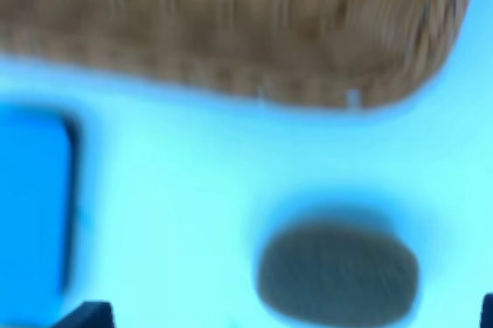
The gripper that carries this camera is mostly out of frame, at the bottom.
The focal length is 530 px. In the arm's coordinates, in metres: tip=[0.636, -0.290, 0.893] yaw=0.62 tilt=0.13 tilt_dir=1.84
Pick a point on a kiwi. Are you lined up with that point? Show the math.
Kiwi: pixel (347, 276)
Going straight down, the gripper lands at: (273, 170)
Error right in the picture ≈ 0.034 m
Error up in the picture ≈ -0.044 m
Picture right, in the arm's axes = (cos(yaw), sin(yaw)) = (cos(0.62), sin(0.62)) = (0.814, 0.581)
Picture up, in the arm's axes = (-sin(yaw), cos(yaw)) = (-0.581, 0.814)
Move = error right · picture right + error up · picture up = 0.034 · (0.814, 0.581) + (-0.044) · (-0.581, 0.814) = (0.053, -0.016) m
New position = tip + move = (0.636, -0.290) + (0.053, -0.016) = (0.689, -0.306) m
Distance to move = √(0.053² + (-0.016)²) = 0.055 m
Lined up (within 0.02 m)? 0.055 ≥ 0.02, so no
